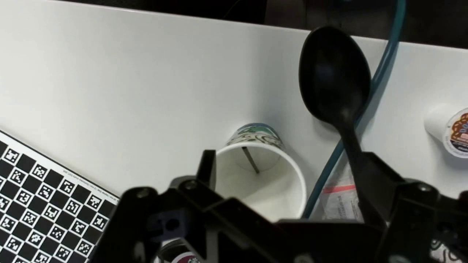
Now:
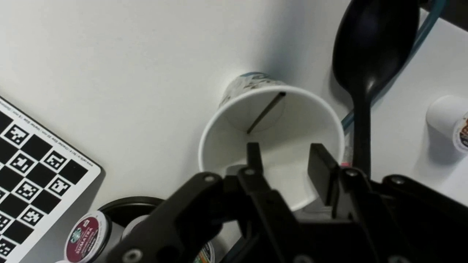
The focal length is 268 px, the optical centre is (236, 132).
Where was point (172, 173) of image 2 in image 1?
hidden
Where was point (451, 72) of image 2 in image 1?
[434, 83]
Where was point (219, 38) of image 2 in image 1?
[220, 105]
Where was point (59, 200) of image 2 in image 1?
hidden
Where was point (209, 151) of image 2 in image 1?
hidden
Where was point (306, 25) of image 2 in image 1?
[283, 79]
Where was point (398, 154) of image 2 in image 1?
[410, 166]
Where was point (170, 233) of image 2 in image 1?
on the gripper
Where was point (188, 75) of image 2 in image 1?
[204, 136]
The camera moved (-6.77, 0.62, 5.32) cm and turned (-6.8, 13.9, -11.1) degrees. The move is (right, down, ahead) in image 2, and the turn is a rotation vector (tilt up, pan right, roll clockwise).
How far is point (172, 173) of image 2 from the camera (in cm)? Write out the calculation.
In image 1: hidden, so can't triangulate
Depth by eye ≈ 29.5 cm
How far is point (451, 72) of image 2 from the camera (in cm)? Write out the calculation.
In image 1: (434, 83)
Lens distortion: small
Without the rotation = (434, 83) rotated by (6.8, -13.9, 11.1) degrees = (358, 87)
Disparity in x = 358 − 451 = -93 px
Pixels from centre = 358 − 236 = 122 px
Depth = (focal length × move right − pixels from centre × move ahead) ÷ disparity = (268 × (-6.77) − 122 × 5.32) ÷ (-93) = (-1814.36 − 649.04) ÷ (-93) = -2463.4 ÷ (-93) = 26.5 cm
